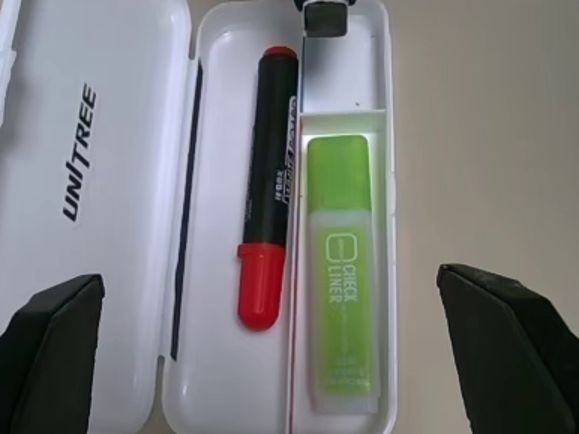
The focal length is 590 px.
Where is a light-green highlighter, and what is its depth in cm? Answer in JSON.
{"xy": [344, 335], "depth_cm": 22.2}
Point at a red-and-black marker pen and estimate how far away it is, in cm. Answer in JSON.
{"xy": [261, 253], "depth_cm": 23.3}
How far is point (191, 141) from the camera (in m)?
0.271
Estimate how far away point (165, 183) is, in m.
0.256
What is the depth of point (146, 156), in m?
0.250
